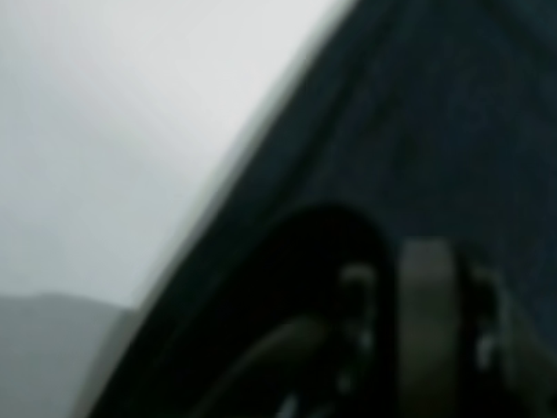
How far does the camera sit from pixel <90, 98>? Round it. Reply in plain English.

Somewhere near 19 centimetres.

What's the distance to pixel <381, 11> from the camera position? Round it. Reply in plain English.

It's 22 centimetres away.

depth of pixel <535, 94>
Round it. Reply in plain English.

Close to 23 centimetres.

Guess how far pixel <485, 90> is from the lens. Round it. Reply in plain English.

That's 22 centimetres.

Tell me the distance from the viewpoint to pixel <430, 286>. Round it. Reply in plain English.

Maybe 10 centimetres.

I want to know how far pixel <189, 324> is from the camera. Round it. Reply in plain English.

About 18 centimetres from the camera.

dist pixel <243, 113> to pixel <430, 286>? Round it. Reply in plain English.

Somewhere around 11 centimetres.

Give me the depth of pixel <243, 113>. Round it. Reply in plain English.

The depth is 20 centimetres.

